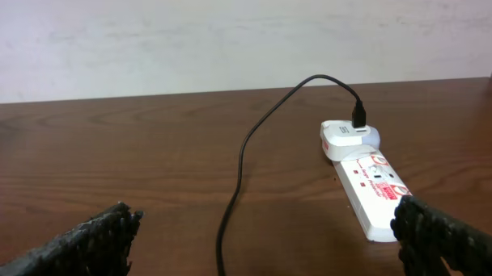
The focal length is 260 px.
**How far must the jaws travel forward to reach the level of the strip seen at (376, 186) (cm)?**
17

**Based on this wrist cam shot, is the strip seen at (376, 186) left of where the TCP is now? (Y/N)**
N

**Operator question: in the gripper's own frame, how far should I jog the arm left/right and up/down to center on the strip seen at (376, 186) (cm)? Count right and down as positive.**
(13, 11)

